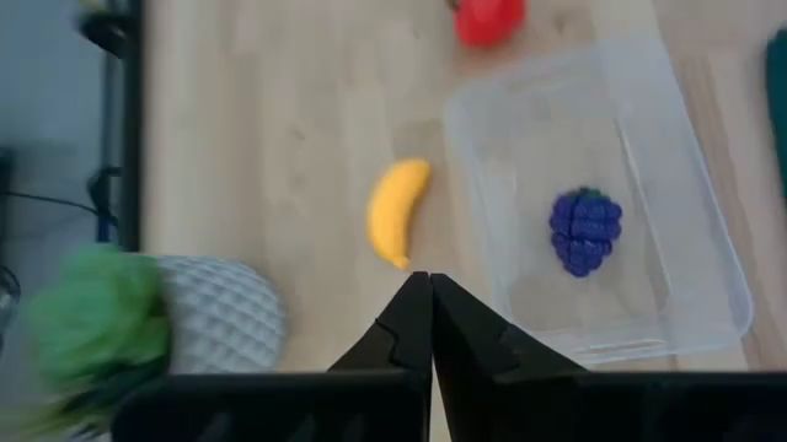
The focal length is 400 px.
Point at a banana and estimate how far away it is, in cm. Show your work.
Location: (400, 188)
Edge pixels: (382, 259), (405, 159)
Size in pixels = sqrt((405 - 382)^2 + (259 - 159)^2) = 103 px
True size ≈ 8.6 cm
Distance = focal length * true size / size in pixels = 400 * 8.6 / 103 = 33.4 cm
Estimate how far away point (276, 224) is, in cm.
39.1
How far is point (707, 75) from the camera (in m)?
0.30
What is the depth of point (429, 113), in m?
0.36
